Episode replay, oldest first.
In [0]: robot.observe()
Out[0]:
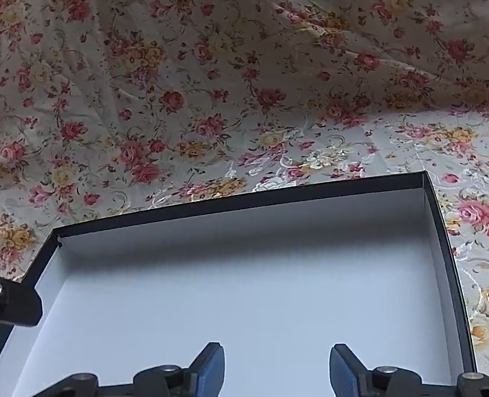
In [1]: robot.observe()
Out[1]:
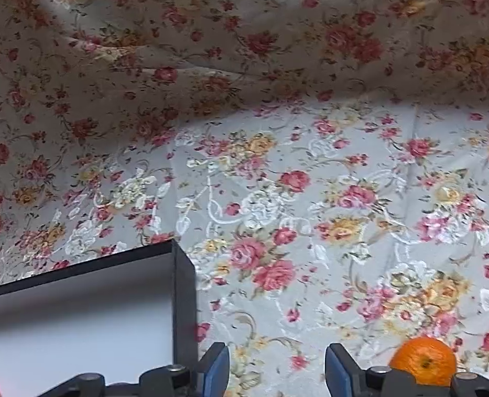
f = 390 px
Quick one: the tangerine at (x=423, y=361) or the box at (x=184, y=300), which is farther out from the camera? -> It's the box.
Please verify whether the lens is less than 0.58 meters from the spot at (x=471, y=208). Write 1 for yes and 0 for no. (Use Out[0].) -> 1
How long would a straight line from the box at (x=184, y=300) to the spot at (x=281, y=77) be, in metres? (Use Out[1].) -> roughly 0.258 meters
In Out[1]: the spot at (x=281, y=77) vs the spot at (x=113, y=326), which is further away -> The spot at (x=281, y=77).
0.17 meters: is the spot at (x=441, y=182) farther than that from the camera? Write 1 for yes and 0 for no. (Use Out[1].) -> 1
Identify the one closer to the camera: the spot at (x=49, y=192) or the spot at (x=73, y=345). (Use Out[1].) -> The spot at (x=73, y=345) is nearer the lens.
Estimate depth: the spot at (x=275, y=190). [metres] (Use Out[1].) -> It's 0.326 meters away.
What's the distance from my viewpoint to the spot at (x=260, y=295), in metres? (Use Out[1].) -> 0.267 meters from the camera.
